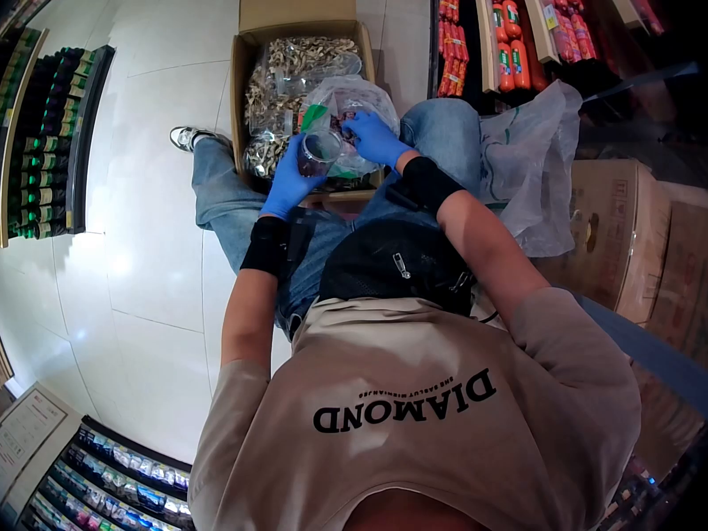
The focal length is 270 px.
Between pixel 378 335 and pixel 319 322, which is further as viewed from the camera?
pixel 319 322

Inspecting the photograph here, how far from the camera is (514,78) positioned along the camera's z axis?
53.4cm

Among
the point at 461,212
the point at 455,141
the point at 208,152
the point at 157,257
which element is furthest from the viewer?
the point at 157,257

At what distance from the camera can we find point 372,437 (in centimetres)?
21.0

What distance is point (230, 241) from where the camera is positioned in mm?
528

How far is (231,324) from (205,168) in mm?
522

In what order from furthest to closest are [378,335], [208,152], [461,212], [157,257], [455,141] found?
[157,257] > [208,152] > [455,141] > [461,212] > [378,335]

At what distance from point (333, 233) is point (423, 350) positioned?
11.23 inches

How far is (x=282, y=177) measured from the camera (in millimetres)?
484

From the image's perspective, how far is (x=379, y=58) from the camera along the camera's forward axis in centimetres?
87.2

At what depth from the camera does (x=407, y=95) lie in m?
0.933

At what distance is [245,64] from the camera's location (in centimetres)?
59.1

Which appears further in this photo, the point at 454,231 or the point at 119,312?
the point at 119,312

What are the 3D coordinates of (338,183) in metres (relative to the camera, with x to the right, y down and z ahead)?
(-0.040, -0.225, 0.725)

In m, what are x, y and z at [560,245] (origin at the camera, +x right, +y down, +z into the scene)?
(0.388, -0.037, 0.400)

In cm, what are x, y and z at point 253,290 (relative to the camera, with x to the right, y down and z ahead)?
(-15.6, 3.9, 40.4)

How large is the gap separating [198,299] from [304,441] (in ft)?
3.374

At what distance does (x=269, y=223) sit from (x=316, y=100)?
11.40 inches

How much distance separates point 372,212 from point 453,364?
327mm

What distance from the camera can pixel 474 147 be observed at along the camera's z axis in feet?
1.561

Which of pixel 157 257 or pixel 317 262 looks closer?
pixel 317 262

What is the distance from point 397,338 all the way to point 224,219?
0.430 metres

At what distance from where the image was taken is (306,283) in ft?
1.567
